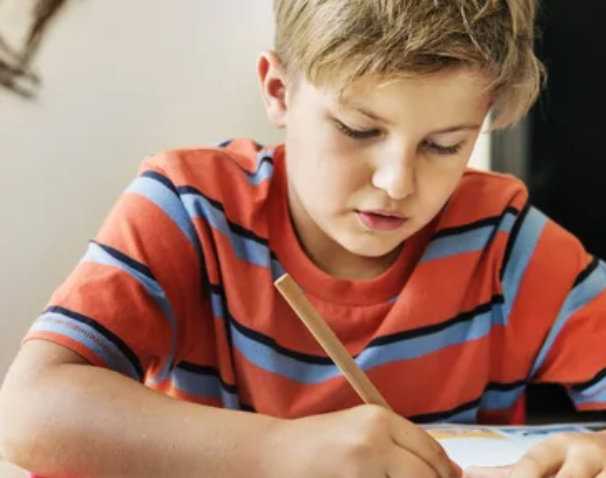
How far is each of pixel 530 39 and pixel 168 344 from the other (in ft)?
1.38

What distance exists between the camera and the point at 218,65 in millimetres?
1486

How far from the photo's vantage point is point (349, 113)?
86 cm

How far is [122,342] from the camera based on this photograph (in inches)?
33.2

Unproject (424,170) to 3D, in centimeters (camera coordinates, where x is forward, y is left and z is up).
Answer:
(87, -10, 6)

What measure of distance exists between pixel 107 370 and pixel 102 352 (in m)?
0.06

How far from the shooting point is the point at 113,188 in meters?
1.46

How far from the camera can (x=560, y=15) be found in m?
2.77

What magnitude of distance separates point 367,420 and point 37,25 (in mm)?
326

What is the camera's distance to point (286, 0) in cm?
98

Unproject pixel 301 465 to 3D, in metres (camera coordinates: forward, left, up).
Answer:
(0.63, 0.00, -0.13)

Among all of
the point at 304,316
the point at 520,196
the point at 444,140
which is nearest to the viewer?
the point at 304,316

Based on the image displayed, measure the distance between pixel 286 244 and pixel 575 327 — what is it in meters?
0.28

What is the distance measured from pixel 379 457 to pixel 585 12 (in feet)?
7.85

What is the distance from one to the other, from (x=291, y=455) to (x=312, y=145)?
0.34m

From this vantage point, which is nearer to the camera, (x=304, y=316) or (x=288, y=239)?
(x=304, y=316)

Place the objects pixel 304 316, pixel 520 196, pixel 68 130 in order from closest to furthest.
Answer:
pixel 304 316 < pixel 520 196 < pixel 68 130

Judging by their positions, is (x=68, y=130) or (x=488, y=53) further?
(x=68, y=130)

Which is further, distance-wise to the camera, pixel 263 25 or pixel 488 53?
pixel 263 25

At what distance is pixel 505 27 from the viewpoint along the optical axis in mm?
913

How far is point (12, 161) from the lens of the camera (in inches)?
56.0

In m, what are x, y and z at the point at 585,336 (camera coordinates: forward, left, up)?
(1.00, -0.26, -0.09)

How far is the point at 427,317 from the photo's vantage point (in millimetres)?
1002
